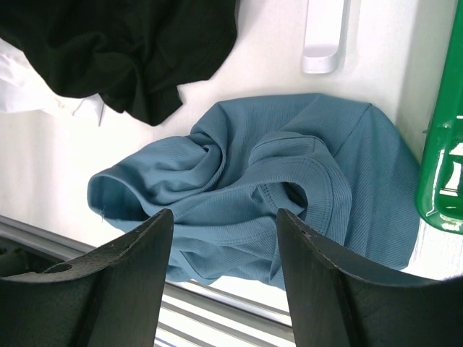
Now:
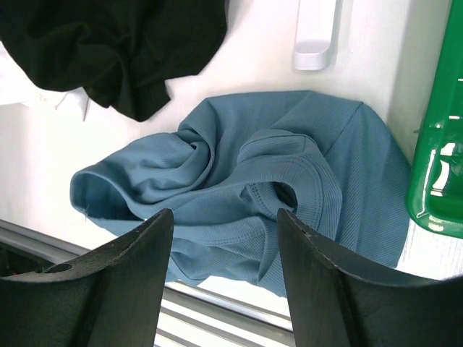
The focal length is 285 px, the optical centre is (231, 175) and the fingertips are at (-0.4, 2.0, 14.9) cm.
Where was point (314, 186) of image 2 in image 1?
[324, 186]
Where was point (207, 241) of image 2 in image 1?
[220, 241]
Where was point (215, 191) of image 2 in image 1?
[227, 192]
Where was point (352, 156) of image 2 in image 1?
[361, 157]
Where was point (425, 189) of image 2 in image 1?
[435, 188]
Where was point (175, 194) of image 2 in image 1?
[188, 196]
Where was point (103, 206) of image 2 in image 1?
[119, 207]
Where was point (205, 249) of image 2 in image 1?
[218, 249]
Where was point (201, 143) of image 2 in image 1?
[213, 146]
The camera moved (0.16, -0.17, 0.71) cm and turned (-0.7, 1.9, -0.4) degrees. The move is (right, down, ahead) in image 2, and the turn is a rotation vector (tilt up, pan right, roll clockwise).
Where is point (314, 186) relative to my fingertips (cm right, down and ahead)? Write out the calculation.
In image 1: (324, 186)
Lens distortion: small
Corrected for the turn = (324, 186) rotated by (0.7, -1.9, 0.4) degrees = (314, 183)
Disparity in y = 183 - 186 = -3 px, too small to triangulate
Depth ~ 19.7 cm
Right of the camera = (x - centre x) * depth / focal length = (314 - 231) * 19.7 / 285 = 5.7 cm
Down from the camera = (y - centre y) * depth / focal length = (186 - 175) * 19.7 / 285 = 0.8 cm
Offset = (right, down, depth) - fingertips = (5.7, 0.8, 19.7) - (-0.4, 2.0, 14.9) = (6.1, -1.2, 4.8) cm
Between the fingers? no
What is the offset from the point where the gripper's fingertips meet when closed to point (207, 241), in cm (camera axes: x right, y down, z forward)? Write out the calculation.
In image 1: (220, 241)
Lens distortion: small
Corrected for the turn = (220, 241) rotated by (0.7, -1.9, 0.4) degrees = (210, 237)
Disparity in y = 237 - 241 = -4 px, too small to triangulate
Depth ~ 24.9 cm
Right of the camera = (x - centre x) * depth / focal length = (207 - 231) * 24.9 / 285 = -2.1 cm
Down from the camera = (y - centre y) * depth / focal length = (241 - 175) * 24.9 / 285 = 5.8 cm
Offset = (right, down, depth) - fingertips = (-2.1, 5.8, 24.9) - (-0.4, 2.0, 14.9) = (-1.7, 3.8, 10.0) cm
Between the fingers? no
